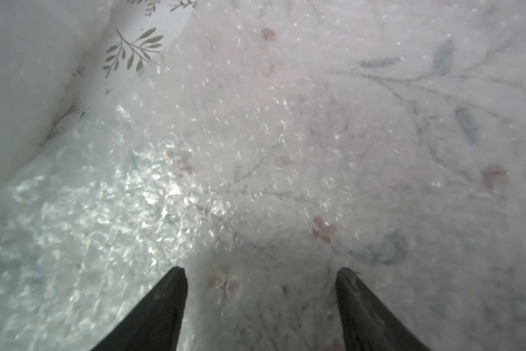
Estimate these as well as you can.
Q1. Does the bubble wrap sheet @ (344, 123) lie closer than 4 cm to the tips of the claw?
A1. no

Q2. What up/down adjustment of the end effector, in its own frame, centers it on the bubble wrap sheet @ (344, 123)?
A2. 5.1 cm up

